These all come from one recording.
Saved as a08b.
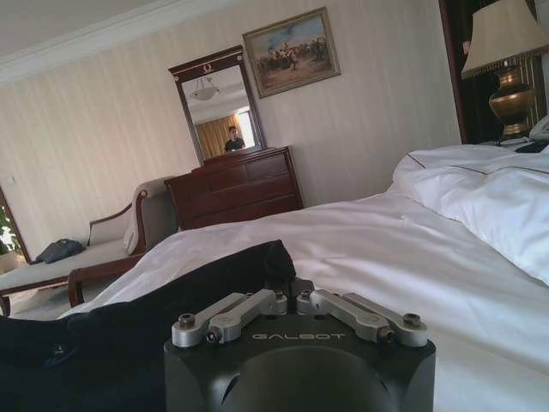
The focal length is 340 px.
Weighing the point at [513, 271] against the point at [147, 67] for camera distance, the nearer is the point at [513, 271].
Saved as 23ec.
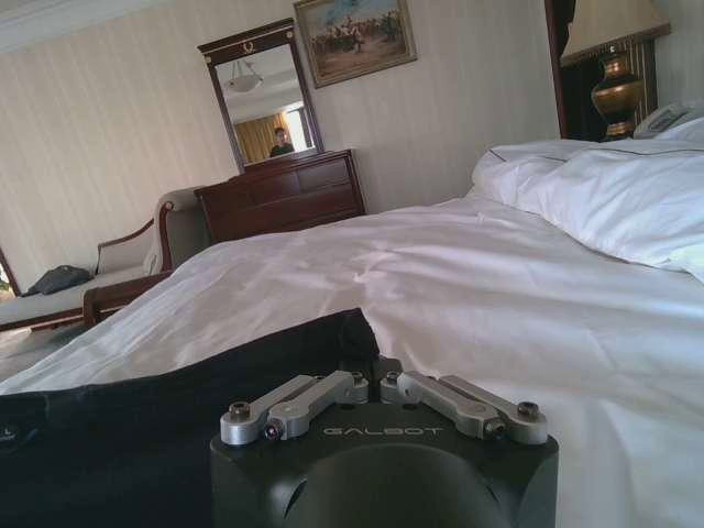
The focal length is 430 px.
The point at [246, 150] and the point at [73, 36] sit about 159 cm from each other.
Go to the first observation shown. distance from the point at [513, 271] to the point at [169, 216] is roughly 306 cm
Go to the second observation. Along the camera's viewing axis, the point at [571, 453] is 29 cm out.
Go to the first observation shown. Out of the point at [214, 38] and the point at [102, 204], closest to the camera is the point at [214, 38].
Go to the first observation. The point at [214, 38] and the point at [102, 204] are 211 cm apart.
